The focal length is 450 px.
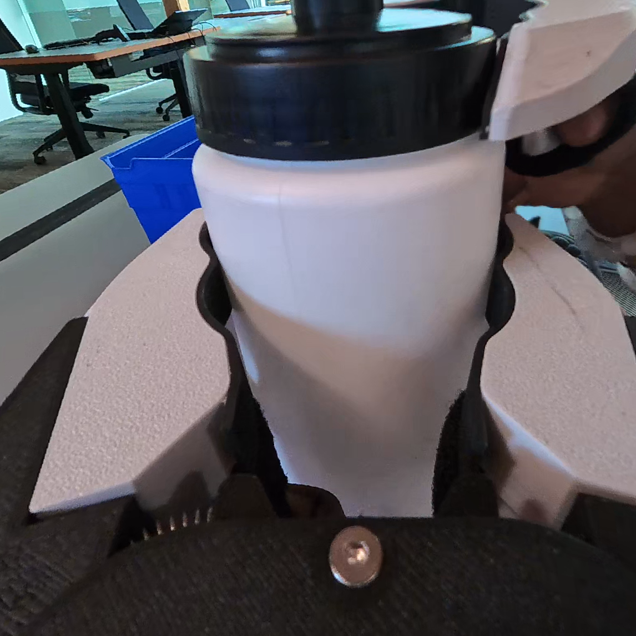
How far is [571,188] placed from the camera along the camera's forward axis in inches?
6.63

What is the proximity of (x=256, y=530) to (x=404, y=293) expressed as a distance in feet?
0.16

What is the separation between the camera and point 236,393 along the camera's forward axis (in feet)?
0.25

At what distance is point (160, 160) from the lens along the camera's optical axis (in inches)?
15.03

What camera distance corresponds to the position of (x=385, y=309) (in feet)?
0.29

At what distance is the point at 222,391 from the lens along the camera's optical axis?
0.253ft

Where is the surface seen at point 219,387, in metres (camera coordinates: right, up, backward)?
(-0.015, -0.010, -0.078)

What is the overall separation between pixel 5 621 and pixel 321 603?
0.112 ft

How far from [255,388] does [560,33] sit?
0.10m

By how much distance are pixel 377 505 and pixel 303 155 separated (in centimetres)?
9.4

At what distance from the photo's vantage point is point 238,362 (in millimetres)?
81

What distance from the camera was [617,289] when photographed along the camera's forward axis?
30.3 centimetres

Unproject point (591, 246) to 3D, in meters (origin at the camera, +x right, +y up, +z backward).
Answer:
(0.147, 0.040, -0.223)

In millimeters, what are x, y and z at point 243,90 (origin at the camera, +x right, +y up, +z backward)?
(-12, 39, -71)

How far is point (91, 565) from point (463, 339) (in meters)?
0.08

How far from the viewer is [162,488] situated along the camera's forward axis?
0.228 feet

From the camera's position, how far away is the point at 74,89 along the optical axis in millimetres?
3019
